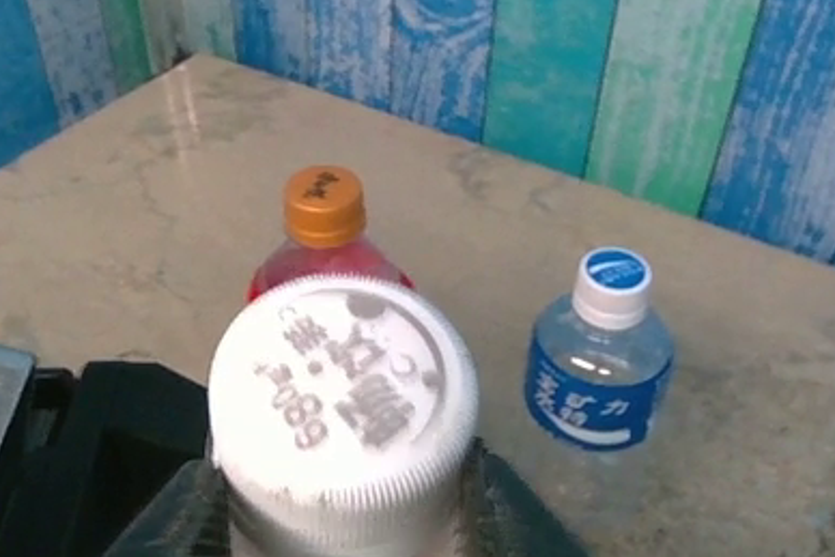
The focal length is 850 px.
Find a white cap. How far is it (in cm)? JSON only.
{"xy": [341, 375], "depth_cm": 9.0}
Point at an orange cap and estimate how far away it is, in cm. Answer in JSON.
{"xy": [321, 198], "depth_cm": 30.8}
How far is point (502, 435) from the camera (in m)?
0.48
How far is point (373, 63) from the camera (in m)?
0.77
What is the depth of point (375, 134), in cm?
74.0
